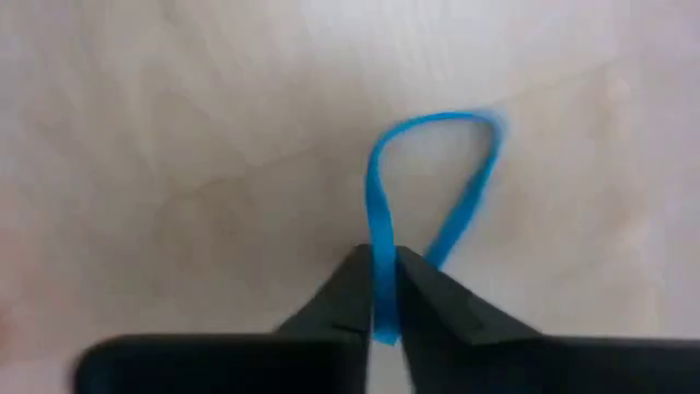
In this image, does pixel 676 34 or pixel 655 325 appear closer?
pixel 676 34

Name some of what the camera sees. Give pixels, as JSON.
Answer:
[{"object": "blue rubber band", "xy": [438, 181]}]

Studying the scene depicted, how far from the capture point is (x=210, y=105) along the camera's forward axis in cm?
10.0

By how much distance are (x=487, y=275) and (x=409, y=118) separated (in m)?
0.056

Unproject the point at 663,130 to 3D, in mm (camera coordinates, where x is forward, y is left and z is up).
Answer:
(105, -93, 21)

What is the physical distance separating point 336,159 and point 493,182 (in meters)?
0.048

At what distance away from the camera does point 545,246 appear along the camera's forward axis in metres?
0.113

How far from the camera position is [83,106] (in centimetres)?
9.9

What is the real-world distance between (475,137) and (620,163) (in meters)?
0.046

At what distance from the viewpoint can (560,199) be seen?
10.9 centimetres

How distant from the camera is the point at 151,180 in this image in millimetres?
104

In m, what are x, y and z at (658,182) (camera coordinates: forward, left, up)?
(0.109, -0.095, 0.005)

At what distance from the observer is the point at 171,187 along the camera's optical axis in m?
0.105

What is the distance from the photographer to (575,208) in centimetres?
11.0

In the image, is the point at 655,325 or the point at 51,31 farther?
the point at 655,325

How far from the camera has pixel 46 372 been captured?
11.8cm

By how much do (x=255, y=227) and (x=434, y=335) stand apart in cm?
6.3
